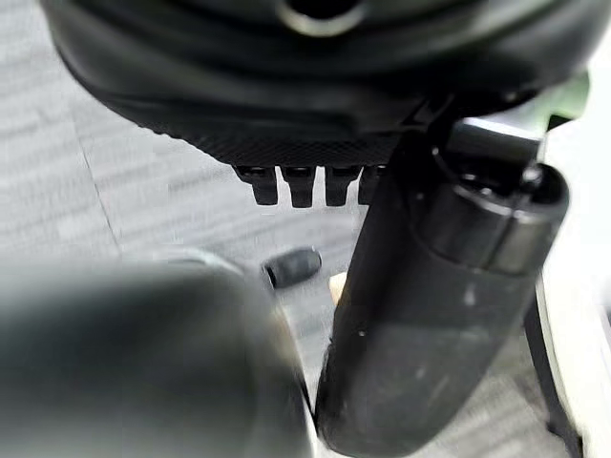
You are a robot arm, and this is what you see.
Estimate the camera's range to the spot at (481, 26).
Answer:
I'd say 38 millimeters.
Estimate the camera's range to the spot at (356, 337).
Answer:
I'd say 63 millimeters.
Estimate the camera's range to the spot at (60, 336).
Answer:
I'd say 51 millimeters.
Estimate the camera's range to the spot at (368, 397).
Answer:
I'd say 69 millimeters.
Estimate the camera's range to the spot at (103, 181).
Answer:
I'd say 572 millimeters.
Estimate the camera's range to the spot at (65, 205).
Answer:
I'd say 560 millimeters.
